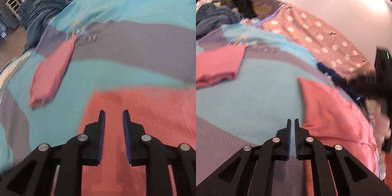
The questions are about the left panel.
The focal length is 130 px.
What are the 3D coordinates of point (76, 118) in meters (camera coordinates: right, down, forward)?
(-0.039, 0.037, 0.227)

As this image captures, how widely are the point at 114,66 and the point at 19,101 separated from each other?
45.6cm

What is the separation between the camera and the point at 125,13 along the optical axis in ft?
1.08

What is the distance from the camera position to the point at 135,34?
246mm

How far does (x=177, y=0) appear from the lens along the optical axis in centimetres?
26.4

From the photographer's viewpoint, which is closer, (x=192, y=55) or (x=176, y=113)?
(x=176, y=113)

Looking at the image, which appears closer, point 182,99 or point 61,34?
point 182,99

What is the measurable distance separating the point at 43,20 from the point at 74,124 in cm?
60.5

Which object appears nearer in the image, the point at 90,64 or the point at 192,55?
the point at 192,55

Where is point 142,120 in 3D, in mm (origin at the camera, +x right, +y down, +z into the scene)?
(57, 30, 158)

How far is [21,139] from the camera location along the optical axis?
0.39 meters

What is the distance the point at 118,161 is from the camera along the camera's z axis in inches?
5.96

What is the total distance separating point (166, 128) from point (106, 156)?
0.09 meters

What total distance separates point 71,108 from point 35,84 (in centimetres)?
29.7

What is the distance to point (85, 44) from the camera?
0.36m

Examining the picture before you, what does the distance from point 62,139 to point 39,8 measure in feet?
2.33

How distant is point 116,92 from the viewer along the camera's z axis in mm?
196

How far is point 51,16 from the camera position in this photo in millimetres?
545

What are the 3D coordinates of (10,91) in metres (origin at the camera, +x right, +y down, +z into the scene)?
(-0.443, -0.015, 0.537)

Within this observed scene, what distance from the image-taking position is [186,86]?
0.503 ft

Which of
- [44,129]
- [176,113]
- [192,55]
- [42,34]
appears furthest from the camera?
[42,34]

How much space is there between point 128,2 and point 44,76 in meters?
0.40

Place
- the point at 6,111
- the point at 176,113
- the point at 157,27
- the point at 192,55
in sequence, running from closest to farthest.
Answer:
the point at 176,113, the point at 192,55, the point at 157,27, the point at 6,111
